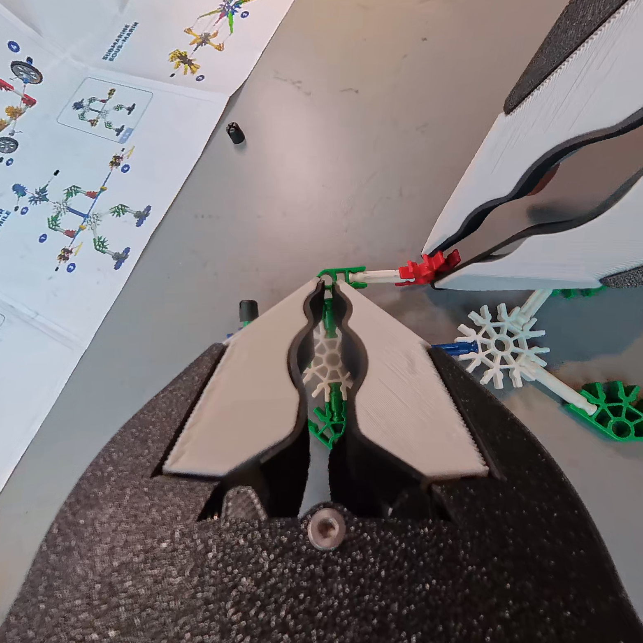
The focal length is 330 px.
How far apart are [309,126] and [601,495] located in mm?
242

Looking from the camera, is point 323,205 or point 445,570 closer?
point 445,570

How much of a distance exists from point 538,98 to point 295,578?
0.14 meters

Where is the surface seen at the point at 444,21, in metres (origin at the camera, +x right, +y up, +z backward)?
(0.079, 0.190, -0.205)

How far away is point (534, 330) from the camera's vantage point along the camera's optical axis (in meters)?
0.15

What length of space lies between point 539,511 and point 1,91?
40.6 centimetres

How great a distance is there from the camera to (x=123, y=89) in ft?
0.84

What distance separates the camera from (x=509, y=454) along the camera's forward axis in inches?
2.62

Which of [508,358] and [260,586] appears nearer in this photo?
[260,586]

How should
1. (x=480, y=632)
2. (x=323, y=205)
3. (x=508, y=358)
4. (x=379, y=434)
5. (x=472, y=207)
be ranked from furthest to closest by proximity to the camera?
(x=323, y=205), (x=508, y=358), (x=472, y=207), (x=379, y=434), (x=480, y=632)

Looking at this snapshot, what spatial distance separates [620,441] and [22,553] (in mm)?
292

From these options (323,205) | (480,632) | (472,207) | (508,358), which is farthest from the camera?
(323,205)

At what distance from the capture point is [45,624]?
47 mm

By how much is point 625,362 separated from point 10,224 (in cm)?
38.2

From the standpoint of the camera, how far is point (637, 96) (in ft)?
0.28

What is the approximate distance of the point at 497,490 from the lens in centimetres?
6.1

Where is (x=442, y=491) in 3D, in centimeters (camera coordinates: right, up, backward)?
(2.3, -3.1, -6.1)

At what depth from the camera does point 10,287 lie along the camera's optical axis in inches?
9.13

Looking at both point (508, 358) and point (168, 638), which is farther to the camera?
point (508, 358)

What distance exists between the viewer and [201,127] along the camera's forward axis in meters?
0.23

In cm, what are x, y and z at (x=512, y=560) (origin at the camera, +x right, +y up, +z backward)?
(2.8, -3.5, -4.8)

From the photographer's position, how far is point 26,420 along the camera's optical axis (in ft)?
0.67

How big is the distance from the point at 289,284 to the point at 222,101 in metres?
0.14
